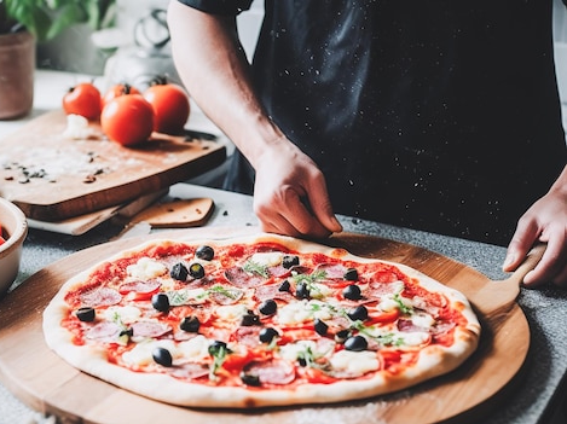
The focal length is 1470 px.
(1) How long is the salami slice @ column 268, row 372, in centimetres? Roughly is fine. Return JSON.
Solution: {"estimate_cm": 4}
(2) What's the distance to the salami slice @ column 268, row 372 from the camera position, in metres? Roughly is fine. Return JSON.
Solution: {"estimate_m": 1.19}
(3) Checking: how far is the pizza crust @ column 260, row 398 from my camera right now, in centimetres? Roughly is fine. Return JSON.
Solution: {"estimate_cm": 114}
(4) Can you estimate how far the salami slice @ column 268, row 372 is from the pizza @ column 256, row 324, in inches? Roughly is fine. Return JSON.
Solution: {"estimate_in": 4}
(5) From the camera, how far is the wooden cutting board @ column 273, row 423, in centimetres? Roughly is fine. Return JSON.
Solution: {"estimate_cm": 112}
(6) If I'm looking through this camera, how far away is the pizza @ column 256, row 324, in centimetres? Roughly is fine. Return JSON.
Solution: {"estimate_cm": 127}
